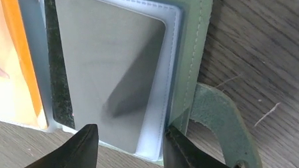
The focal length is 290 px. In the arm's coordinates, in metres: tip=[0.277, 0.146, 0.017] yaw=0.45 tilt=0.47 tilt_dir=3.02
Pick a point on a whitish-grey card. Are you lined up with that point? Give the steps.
Whitish-grey card: at (112, 75)
Where the gripper would land: (130, 128)
Offset right in the image ≈ -0.008 m
Offset up in the image ≈ 0.032 m
Image right, in the arm's axes = (cos(yaw), sin(yaw)) = (cos(0.45), sin(0.45)) = (0.900, 0.435)
Image up, in the arm's axes = (-sin(yaw), cos(yaw)) = (-0.435, 0.900)
Move = offset right × image right + offset up × image up = -0.008 × (0.900, 0.435) + 0.032 × (-0.435, 0.900) = (-0.021, 0.025) m
Target = tip + move = (0.277, 0.146) + (-0.021, 0.025) = (0.256, 0.171) m
Distance to move = √((-0.021)² + 0.025²) = 0.033 m
Lined up (within 0.02 m)? 0.033 ≥ 0.02, so no
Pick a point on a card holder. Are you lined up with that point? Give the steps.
Card holder: at (192, 13)
Where the gripper would land: (130, 128)
Offset right in the image ≈ 0.025 m
Offset up in the image ≈ 0.065 m
Image right, in the arm's axes = (cos(yaw), sin(yaw)) = (cos(0.45), sin(0.45)) = (0.900, 0.435)
Image up, in the arm's axes = (-sin(yaw), cos(yaw)) = (-0.435, 0.900)
Move = offset right × image right + offset up × image up = 0.025 × (0.900, 0.435) + 0.065 × (-0.435, 0.900) = (-0.006, 0.069) m
Target = tip + move = (0.277, 0.146) + (-0.006, 0.069) = (0.271, 0.215) m
Distance to move = √((-0.006)² + 0.069²) = 0.069 m
Lined up (within 0.02 m)? 0.069 ≥ 0.02, so no
